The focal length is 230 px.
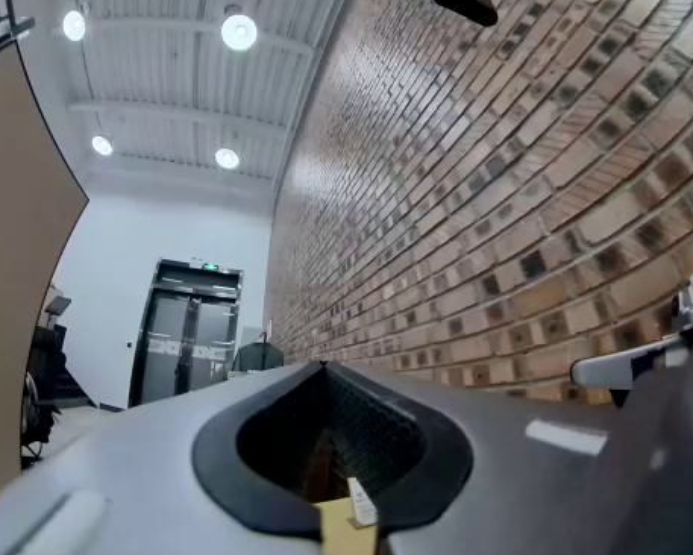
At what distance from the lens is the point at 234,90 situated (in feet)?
10.191

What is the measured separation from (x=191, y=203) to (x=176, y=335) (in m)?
2.861

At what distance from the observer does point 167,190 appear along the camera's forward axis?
13.161 feet

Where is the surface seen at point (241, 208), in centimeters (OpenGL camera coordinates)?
(-241.8, 159.1, -480.6)

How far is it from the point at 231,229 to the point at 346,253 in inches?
168.53

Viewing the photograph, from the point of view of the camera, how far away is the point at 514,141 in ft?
1.354

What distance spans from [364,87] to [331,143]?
0.552 metres

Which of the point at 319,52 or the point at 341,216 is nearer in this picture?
the point at 341,216

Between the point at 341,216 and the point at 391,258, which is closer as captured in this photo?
the point at 391,258

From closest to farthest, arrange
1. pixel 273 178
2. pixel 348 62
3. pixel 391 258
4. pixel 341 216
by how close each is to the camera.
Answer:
pixel 391 258, pixel 341 216, pixel 348 62, pixel 273 178

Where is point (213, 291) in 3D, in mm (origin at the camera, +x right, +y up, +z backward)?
(-2581, -320, -4018)

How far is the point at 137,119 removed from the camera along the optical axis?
286.1 cm

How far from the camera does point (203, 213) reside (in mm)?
4321

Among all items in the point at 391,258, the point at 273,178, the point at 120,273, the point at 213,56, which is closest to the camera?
the point at 391,258

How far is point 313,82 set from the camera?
2961 millimetres

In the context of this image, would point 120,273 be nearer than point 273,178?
Yes

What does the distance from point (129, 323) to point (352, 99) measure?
4.692m

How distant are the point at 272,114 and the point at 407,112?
4327mm

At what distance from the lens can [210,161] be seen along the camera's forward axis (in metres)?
4.409

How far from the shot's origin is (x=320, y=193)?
1.733 m

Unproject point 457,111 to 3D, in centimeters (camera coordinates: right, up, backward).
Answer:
(34.4, 48.4, -55.5)

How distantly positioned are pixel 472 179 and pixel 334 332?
939mm

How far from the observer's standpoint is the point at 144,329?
3.151m
